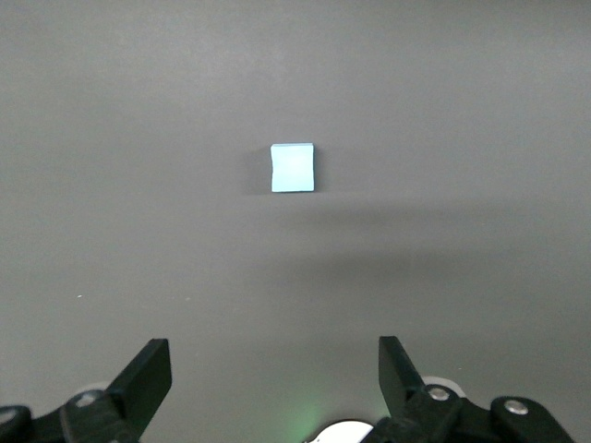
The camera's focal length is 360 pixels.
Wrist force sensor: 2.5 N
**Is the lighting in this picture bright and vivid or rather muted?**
The lighting is rather muted, with soft shadows on the grey surface.

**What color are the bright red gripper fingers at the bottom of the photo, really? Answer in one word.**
Black

**I'd like the distance from the camera to the blue block at <293, 168>.**
48.6 cm.

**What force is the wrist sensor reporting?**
2.5 N

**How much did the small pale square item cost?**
Can't tell from the photo

**The surface at <452, 260> nearer to the lens than the surface at <177, 35>?**
No.

**The surface at <199, 192> to the surface at <407, 196>, how far?**
32.4 cm.

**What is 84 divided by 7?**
It's 12

**Taking depth into account, what's the distance between the blue block at <293, 168> and the surface at <292, 32>?**
19.1 cm.

